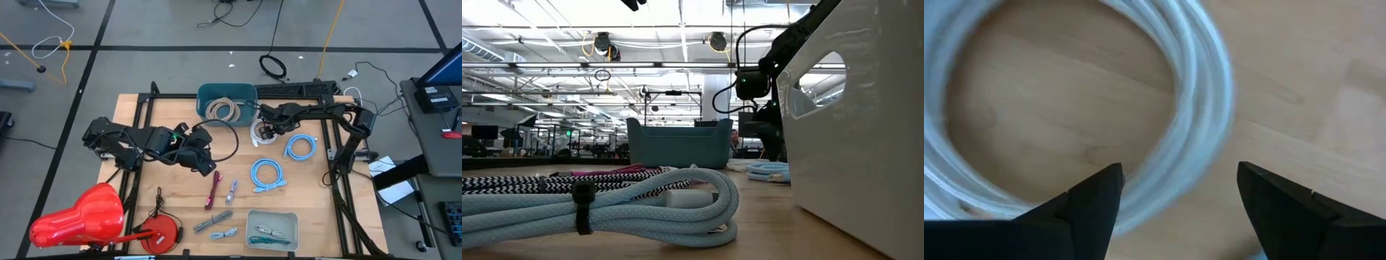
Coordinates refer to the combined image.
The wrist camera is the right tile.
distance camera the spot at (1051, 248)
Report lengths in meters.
approx. 0.050 m
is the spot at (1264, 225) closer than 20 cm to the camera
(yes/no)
yes
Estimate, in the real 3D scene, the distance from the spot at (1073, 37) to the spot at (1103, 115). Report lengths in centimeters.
approx. 3.9 cm
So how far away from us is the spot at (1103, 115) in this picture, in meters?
approx. 0.116 m
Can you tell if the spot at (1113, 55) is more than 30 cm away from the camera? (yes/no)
no
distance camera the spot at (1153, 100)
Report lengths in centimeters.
approx. 11.6 cm
